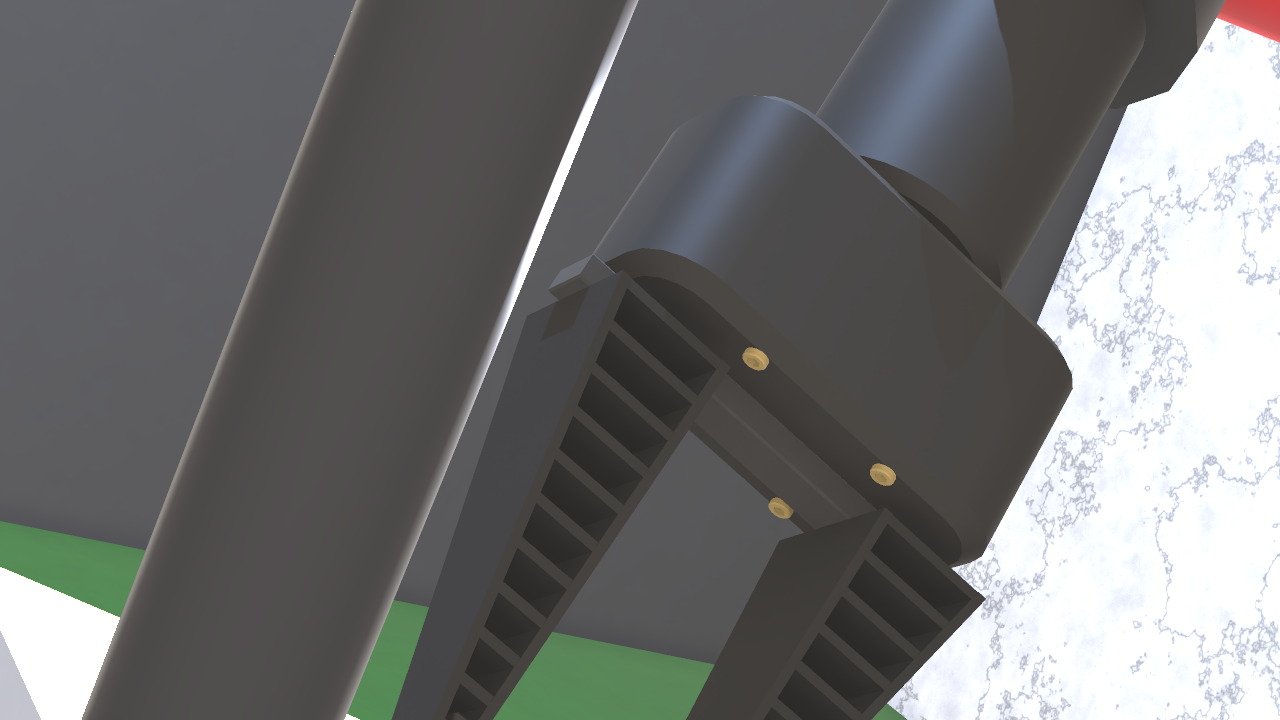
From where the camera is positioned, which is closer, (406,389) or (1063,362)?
(1063,362)

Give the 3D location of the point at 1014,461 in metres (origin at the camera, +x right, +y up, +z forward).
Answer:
(0.072, -0.020, 0.597)

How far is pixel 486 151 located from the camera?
2.742 ft

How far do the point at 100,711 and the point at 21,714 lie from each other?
0.939 feet

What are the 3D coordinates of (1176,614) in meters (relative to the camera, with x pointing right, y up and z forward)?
(0.732, -0.347, 4.238)

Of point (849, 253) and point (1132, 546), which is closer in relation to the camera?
point (849, 253)

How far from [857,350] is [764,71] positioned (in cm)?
365.8

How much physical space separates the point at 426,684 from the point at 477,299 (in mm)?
321

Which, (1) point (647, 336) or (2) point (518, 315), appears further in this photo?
(2) point (518, 315)

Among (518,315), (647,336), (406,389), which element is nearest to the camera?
(647,336)

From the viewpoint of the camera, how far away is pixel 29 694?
1.172 m

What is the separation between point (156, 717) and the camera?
0.885 meters

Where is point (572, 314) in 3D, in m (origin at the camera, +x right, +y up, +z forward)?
(-0.012, 0.008, 0.574)

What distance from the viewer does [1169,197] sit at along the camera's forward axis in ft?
14.525

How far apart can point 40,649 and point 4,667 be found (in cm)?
24.6

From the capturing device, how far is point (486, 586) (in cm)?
54.3

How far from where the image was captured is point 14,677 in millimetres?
1195

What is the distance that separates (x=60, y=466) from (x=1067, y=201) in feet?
5.061

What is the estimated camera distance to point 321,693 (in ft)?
2.923

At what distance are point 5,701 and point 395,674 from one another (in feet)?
8.950

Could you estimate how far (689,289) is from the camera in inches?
22.43

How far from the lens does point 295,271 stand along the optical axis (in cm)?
85.3

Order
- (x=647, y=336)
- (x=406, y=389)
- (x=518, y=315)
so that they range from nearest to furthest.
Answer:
(x=647, y=336)
(x=406, y=389)
(x=518, y=315)
